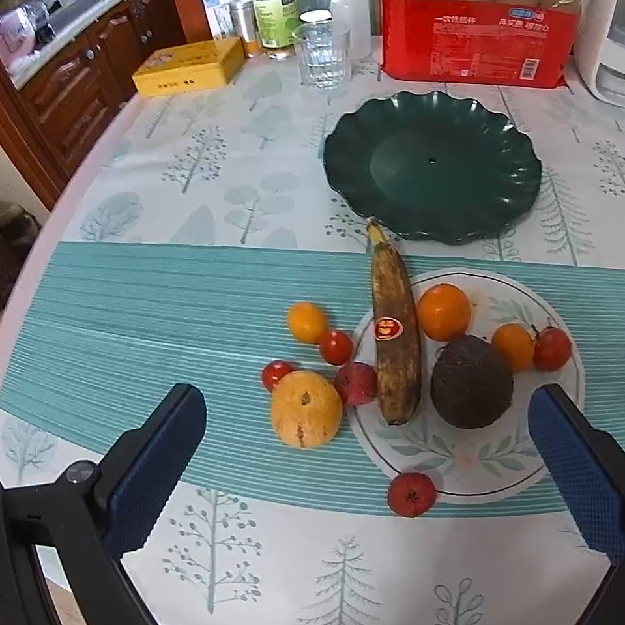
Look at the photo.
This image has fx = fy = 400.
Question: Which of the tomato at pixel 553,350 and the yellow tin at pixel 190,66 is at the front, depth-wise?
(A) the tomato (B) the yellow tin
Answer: A

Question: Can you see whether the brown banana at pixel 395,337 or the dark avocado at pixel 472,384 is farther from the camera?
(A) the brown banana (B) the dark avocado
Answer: A

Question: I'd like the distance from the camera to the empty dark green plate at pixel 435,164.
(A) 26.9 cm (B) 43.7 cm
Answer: B

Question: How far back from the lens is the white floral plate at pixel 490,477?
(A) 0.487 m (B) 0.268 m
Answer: B

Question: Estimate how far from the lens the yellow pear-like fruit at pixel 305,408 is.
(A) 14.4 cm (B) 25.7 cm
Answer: B

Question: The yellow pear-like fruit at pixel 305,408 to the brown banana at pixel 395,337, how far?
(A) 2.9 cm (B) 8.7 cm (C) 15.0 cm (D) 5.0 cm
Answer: B

